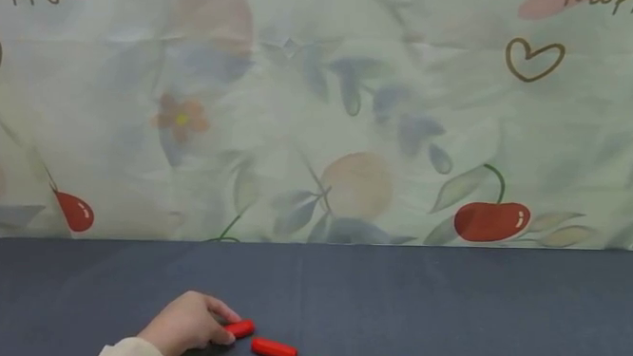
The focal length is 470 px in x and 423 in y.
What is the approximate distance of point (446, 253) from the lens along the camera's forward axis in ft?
2.297

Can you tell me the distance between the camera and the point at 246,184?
67.5cm

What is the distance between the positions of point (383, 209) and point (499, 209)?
15.5 centimetres

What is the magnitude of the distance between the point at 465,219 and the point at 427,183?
0.089 meters

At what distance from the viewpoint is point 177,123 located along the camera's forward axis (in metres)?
0.613

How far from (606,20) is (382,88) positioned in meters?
0.225

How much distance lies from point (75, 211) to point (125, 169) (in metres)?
0.113

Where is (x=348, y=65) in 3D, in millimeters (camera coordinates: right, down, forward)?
(36, -143, 577)

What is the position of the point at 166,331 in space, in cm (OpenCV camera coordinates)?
(-13.8, 15.7, 41.1)

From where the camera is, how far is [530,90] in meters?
0.567

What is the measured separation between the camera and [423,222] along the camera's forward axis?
687mm

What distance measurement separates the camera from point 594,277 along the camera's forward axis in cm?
67.2

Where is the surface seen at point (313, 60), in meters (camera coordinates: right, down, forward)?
(-0.005, -0.148, 0.566)

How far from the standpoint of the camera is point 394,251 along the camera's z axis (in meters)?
0.697

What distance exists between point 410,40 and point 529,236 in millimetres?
359

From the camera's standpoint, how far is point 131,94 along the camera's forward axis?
0.579 m

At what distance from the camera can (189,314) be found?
1.458 ft
